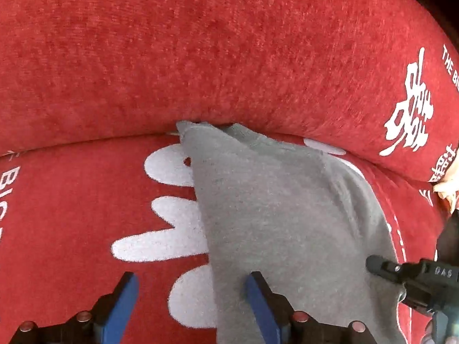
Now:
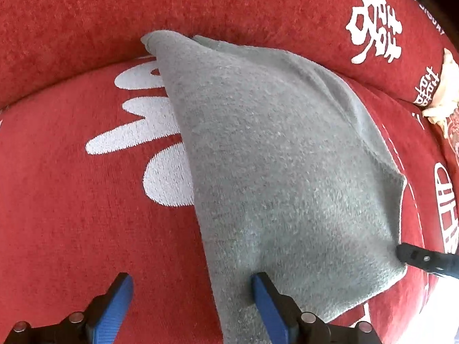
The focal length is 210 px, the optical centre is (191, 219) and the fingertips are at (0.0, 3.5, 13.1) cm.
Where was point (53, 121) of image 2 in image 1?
[76, 197]
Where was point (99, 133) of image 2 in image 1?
[126, 234]
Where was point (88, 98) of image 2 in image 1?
[115, 181]
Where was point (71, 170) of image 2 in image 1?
[95, 270]
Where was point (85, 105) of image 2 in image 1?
[111, 189]
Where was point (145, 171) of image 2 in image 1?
[171, 291]
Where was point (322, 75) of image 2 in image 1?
[349, 185]
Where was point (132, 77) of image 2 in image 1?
[164, 163]
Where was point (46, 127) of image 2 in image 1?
[68, 203]
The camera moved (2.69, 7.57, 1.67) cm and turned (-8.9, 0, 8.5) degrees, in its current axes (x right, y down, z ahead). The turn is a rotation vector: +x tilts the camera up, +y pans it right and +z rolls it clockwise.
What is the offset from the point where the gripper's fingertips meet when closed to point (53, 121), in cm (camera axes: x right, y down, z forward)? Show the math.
Same point in image 1: (76, 197)
Lens distortion: too large to triangulate
Depth ≈ 17.8 cm
Right of the camera ≈ -15.5 cm
Down from the camera ≈ -11.0 cm
Offset = (right, down, depth) - fingertips = (-15.5, -11.0, 17.8) - (0.0, 3.5, 13.1) = (-15.5, -14.5, 4.7) cm
If I closed now, would that point be between the fingertips? no
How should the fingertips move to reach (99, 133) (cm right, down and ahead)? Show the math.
Same point in image 1: (126, 234)
Lens distortion: too large to triangulate
Depth ≈ 17.3 cm
Right of the camera ≈ -8.8 cm
Down from the camera ≈ -8.2 cm
Offset = (right, down, depth) - fingertips = (-8.8, -8.2, 17.3) - (0.0, 3.5, 13.1) = (-8.8, -11.7, 4.2) cm
If I closed now, would that point be between the fingertips? no
